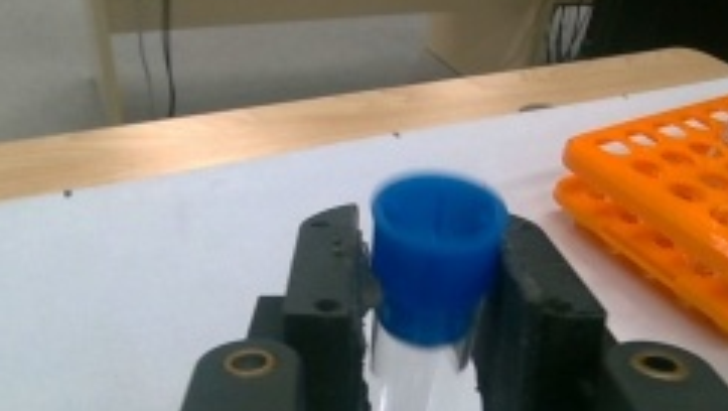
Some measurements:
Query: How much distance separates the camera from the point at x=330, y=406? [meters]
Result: 0.080
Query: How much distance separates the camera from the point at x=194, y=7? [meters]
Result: 1.503
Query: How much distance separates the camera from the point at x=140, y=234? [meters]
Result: 0.320
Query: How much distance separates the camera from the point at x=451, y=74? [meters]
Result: 2.189
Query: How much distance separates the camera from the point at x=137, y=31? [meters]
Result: 1.483
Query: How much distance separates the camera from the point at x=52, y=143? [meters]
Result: 0.422
